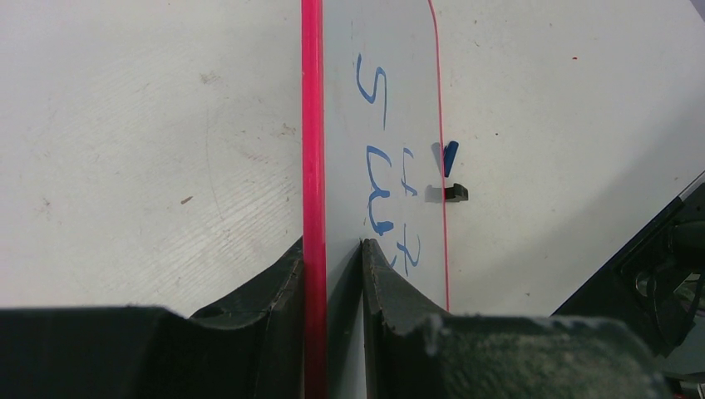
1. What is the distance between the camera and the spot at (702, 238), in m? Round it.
about 0.42 m
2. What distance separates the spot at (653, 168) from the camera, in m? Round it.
about 0.47 m
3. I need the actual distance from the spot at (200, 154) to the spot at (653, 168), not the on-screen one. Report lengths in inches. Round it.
about 22 in
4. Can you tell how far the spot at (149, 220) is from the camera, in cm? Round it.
about 35 cm
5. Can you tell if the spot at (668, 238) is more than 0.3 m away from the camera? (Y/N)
Y
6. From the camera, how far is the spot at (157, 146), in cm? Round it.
about 36 cm
